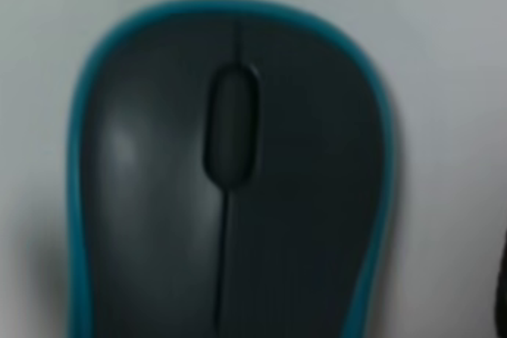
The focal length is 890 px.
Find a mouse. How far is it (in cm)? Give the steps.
Position in the image: (232, 138)
Edge pixels: (68, 193), (393, 193)
Apparent span = 393 − 68 = 325 px
Actual span ≈ 5.6 cm
Distance = focal length × actual span / apparent span = 890 × 5.6 / 325 = 15.3 cm
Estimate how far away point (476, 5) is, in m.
0.16
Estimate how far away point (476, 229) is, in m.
0.17
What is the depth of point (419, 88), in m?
0.17
